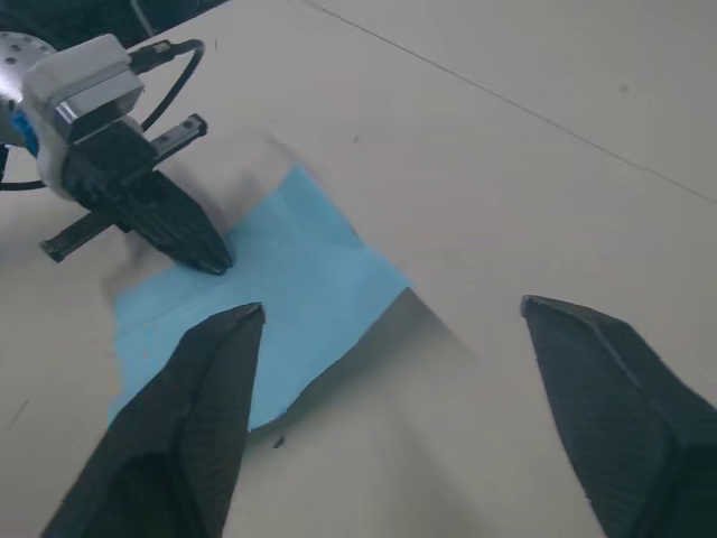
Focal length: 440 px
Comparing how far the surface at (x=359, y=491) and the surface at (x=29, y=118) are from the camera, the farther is the surface at (x=29, y=118).
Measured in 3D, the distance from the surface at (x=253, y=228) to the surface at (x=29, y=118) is 12.2 centimetres.
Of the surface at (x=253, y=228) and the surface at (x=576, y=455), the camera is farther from the surface at (x=253, y=228).
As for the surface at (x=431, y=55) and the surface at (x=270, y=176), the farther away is the surface at (x=431, y=55).
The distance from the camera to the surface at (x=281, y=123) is 34.7 centimetres.
